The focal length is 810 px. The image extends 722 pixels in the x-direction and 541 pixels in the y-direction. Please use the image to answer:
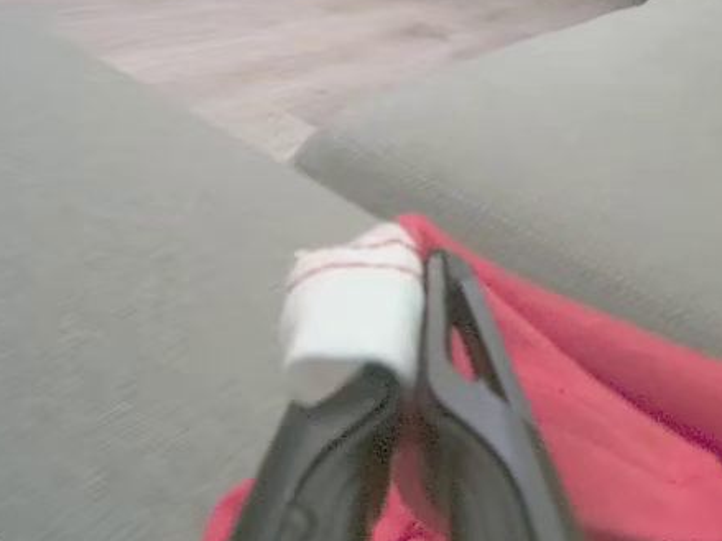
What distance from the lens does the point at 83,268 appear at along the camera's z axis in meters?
0.354

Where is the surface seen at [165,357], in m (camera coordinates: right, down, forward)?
(-0.075, 0.033, 0.320)

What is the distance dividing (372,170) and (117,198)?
0.888ft

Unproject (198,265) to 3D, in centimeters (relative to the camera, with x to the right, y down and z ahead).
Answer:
(-7.5, -0.3, 37.9)

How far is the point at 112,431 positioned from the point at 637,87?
74.8 centimetres

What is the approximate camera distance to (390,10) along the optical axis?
7.322ft

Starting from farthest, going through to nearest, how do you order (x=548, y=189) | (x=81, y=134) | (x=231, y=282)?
1. (x=548, y=189)
2. (x=81, y=134)
3. (x=231, y=282)

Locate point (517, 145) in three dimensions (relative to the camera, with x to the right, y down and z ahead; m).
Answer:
(0.131, -0.105, 0.667)

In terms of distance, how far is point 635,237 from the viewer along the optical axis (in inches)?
23.43

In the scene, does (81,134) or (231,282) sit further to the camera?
(81,134)

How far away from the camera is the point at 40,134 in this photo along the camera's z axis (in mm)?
449

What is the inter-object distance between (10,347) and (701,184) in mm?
563

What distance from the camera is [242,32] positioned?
1.781 meters

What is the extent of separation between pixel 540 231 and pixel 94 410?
38.8 centimetres

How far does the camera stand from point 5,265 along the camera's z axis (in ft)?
1.129

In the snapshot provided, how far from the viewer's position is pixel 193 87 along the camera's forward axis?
1468mm

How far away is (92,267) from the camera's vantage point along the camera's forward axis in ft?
1.174

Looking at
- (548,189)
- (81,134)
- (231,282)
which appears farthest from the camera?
(548,189)

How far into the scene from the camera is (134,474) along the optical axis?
10.71 inches

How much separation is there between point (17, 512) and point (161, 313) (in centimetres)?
10.7

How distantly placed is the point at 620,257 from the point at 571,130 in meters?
0.170
